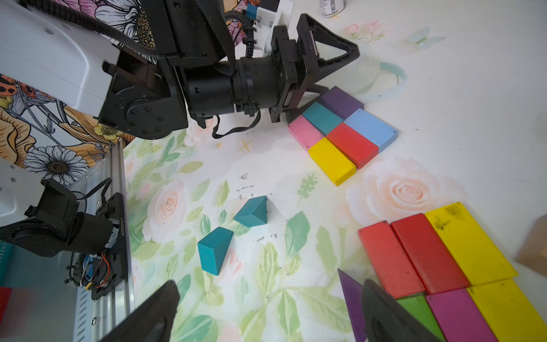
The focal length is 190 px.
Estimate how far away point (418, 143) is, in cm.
22.5
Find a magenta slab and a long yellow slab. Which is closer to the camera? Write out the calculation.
Magenta slab: pixel (460, 319), depth ≈ 14.4 cm
Long yellow slab: pixel (335, 164), depth ≈ 24.1 cm
Compare the depths: 14.4 < 24.1
Closer: magenta slab
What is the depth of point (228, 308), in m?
0.232
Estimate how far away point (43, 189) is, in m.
0.277
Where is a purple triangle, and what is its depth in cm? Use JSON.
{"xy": [352, 289], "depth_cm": 16.7}
